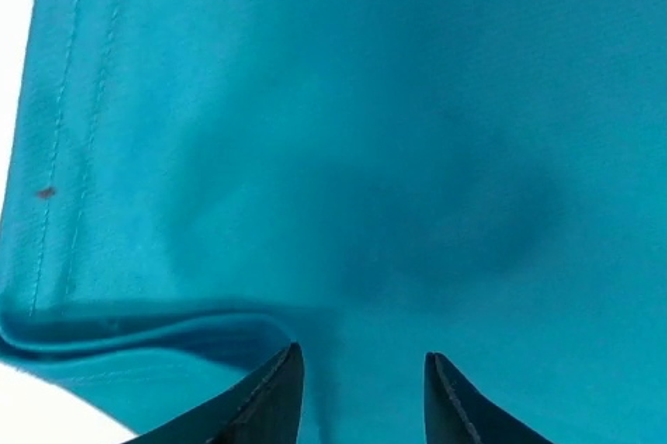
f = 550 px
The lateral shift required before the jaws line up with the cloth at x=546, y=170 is 53 millimeters to the right.
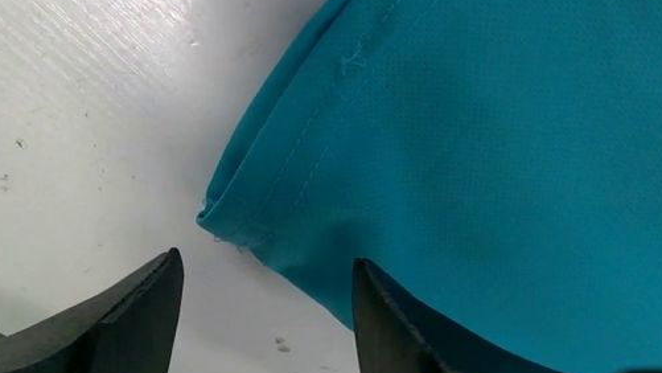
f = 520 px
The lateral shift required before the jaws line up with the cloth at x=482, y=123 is 63 millimeters to the right.
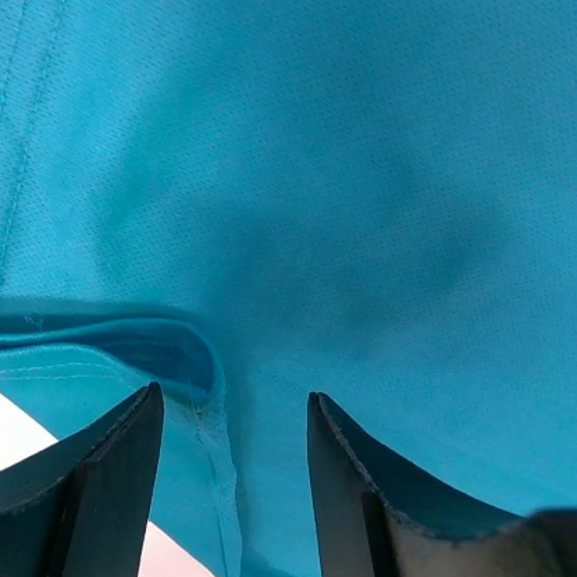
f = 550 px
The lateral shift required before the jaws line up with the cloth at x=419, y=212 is 52 millimeters to the right.
